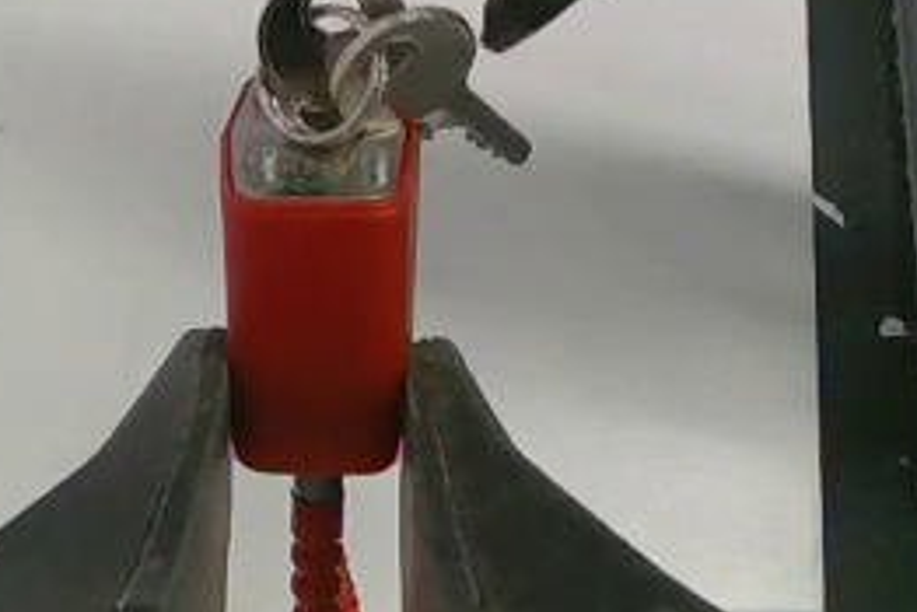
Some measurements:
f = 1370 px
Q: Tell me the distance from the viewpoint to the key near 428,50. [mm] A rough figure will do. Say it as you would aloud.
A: one hundred twenty-nine millimetres
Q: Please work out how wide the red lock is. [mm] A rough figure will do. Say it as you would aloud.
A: seventeen millimetres
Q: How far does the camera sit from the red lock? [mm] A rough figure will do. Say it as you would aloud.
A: one hundred twenty-one millimetres
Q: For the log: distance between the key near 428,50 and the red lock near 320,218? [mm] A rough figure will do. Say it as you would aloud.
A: twenty millimetres
